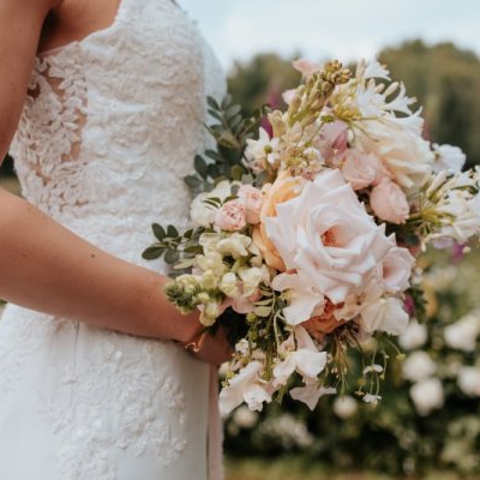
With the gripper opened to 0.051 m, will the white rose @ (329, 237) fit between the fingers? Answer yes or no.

No.

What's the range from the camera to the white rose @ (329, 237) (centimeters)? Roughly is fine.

91 cm.

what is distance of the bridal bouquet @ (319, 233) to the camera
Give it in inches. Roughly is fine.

35 in.

